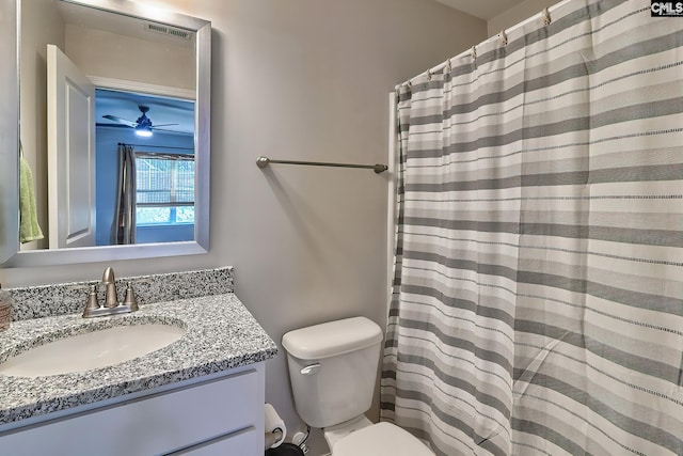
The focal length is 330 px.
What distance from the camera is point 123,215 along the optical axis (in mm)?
1170

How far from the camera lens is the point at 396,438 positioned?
130 centimetres

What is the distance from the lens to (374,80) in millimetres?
1641

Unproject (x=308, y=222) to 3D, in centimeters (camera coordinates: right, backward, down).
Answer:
(-15, -151, -2)

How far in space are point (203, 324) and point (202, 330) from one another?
50 mm

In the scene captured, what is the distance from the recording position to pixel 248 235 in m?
1.37

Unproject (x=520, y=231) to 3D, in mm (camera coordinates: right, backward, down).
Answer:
(600, -1091, 11)

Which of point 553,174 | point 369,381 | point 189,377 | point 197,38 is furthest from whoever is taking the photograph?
point 369,381

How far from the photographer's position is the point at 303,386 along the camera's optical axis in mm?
1368

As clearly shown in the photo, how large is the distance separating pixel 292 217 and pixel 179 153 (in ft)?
1.69

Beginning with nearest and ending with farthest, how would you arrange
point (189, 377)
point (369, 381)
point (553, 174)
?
point (189, 377) < point (553, 174) < point (369, 381)

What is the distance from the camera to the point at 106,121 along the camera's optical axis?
1139 mm

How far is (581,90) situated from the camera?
94 cm

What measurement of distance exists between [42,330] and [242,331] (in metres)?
0.58

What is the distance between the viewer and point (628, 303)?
84cm

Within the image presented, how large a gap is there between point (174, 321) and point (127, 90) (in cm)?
84

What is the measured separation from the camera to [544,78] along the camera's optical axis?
102 cm

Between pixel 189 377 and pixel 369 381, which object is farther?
pixel 369 381

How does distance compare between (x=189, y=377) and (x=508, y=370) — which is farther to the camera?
(x=508, y=370)

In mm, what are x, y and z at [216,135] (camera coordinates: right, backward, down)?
(-495, -1284, -367)

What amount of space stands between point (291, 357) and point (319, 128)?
3.35ft

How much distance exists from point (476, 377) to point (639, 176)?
86cm

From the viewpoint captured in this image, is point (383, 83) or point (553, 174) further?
point (383, 83)
